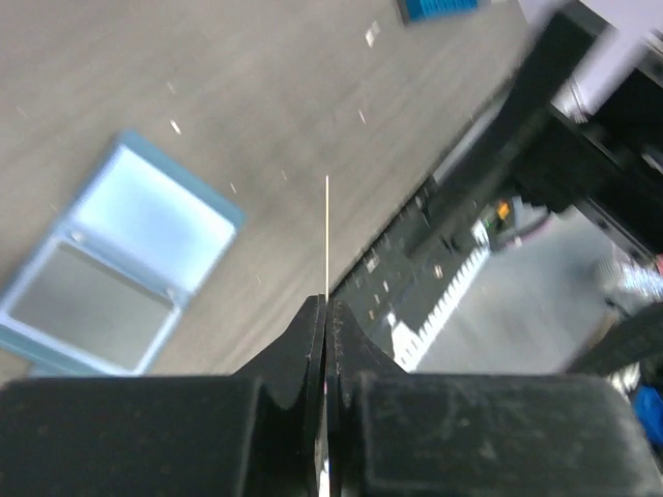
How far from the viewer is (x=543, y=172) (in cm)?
22.0

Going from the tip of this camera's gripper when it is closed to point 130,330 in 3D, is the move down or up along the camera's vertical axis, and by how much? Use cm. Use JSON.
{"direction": "down", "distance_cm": 3.8}

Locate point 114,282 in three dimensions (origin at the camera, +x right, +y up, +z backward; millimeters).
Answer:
(-145, -23, -299)

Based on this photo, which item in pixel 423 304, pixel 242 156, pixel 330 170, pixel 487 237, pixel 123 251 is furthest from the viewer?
pixel 487 237

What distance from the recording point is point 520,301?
0.596 m

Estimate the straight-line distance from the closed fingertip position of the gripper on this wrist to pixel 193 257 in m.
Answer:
0.202

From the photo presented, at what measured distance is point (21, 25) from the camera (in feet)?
0.921

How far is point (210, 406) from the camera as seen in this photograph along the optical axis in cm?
3.2

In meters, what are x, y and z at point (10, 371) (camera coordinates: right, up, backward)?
(-0.198, -0.076, -0.273)

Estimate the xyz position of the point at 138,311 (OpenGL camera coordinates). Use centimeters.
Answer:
(-13.3, -4.3, -30.7)

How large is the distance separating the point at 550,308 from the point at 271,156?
1.571ft

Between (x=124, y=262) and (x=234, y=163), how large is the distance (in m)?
0.118

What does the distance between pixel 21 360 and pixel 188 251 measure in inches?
4.81

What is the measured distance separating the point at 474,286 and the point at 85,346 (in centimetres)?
41.7

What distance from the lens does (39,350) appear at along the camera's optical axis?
10.93 inches

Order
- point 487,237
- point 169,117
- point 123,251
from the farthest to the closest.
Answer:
1. point 487,237
2. point 169,117
3. point 123,251

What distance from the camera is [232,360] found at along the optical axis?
0.359 meters

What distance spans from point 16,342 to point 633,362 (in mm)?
328

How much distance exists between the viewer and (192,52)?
1.133 ft

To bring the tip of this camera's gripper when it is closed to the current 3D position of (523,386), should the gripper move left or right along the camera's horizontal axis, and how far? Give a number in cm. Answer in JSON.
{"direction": "right", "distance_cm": 1.8}

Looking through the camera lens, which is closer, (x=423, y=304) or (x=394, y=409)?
(x=394, y=409)

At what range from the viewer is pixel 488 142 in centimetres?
19.2

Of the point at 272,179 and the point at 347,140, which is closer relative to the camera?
the point at 272,179

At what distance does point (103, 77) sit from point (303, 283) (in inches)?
8.66

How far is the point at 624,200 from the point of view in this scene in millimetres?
210

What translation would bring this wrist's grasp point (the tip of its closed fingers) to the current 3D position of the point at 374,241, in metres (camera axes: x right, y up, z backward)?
(0.047, 0.026, -0.306)

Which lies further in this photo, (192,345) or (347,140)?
(347,140)
